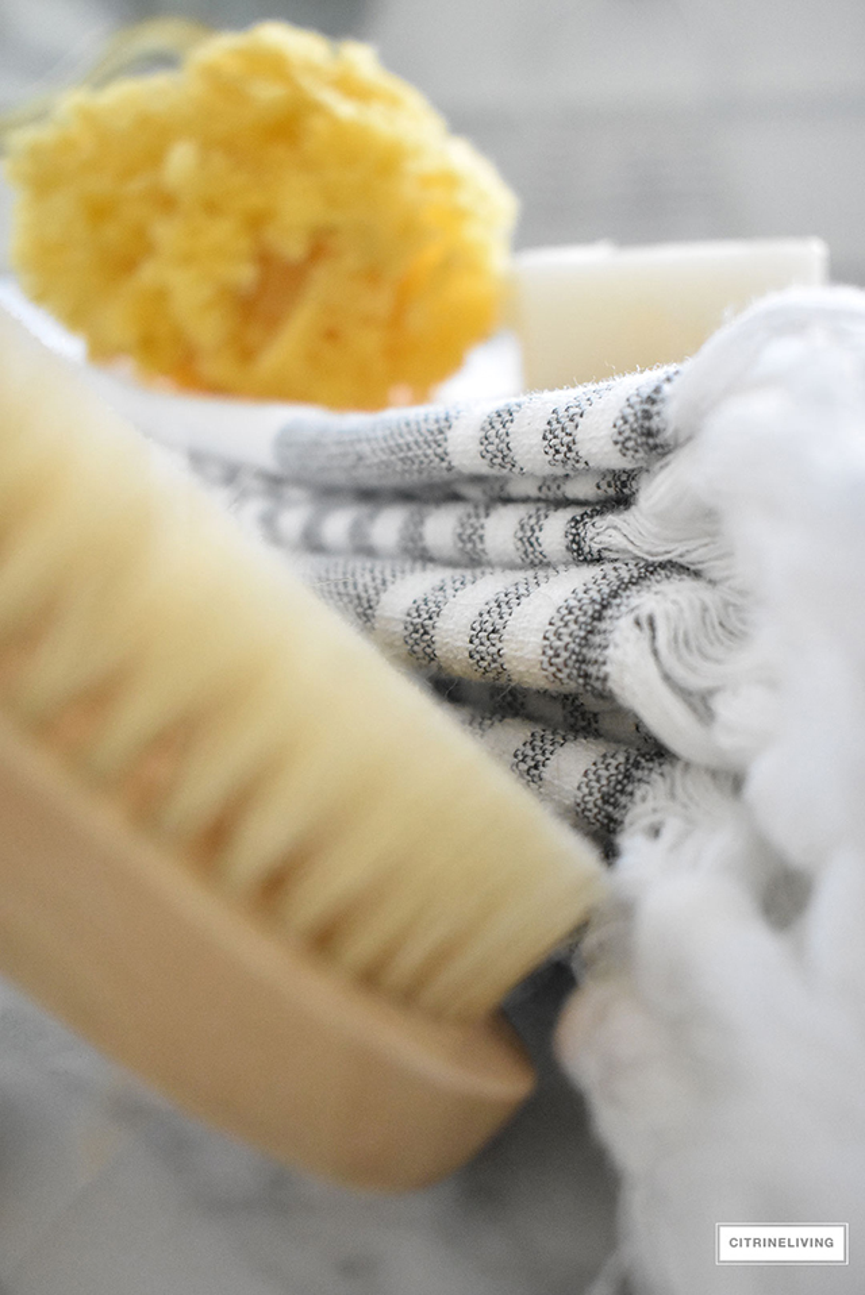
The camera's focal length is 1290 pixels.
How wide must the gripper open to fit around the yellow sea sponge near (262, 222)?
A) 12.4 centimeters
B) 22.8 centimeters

A

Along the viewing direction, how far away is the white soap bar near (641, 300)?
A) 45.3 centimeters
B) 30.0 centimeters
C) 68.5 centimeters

B

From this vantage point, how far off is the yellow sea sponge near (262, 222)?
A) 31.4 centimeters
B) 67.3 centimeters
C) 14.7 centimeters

A

